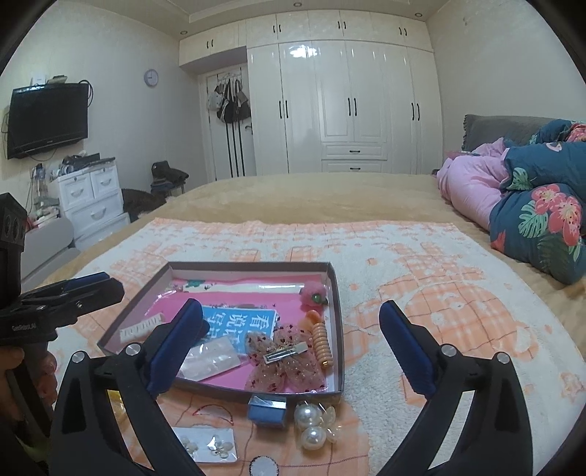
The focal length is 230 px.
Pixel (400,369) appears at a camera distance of nineteen centimetres.
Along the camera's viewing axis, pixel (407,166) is two hundred thirty-five centimetres out.
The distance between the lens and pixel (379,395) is seventeen centimetres.
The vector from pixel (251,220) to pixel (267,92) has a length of two hundred thirty centimetres.
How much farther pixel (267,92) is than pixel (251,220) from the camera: one hundred fifty-five centimetres.
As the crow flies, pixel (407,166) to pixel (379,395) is two hundred seventy-six centimetres.
